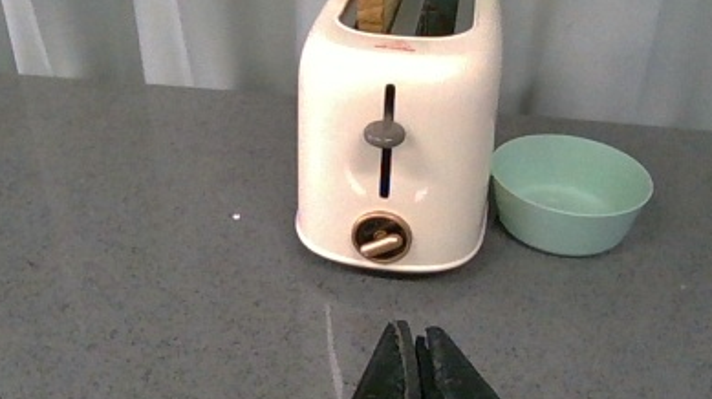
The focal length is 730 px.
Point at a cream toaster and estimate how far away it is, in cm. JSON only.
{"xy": [399, 105], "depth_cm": 42.9}
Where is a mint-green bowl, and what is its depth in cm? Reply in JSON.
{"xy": [570, 194], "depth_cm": 59.8}
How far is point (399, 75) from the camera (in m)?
0.42
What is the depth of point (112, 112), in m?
0.74
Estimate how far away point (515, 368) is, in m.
0.44
